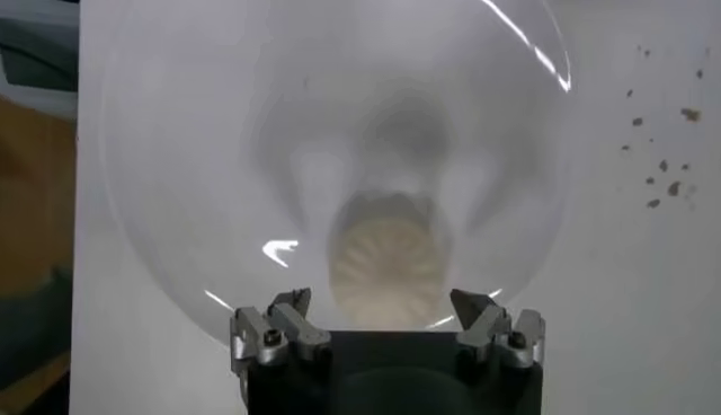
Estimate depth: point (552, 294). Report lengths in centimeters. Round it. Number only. 28
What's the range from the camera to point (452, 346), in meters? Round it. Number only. 0.16
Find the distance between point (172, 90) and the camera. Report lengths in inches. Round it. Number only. 10
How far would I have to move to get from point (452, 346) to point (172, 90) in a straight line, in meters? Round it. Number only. 0.23
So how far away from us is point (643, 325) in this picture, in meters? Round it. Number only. 0.29
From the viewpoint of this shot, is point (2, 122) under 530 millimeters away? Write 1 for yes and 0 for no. 0
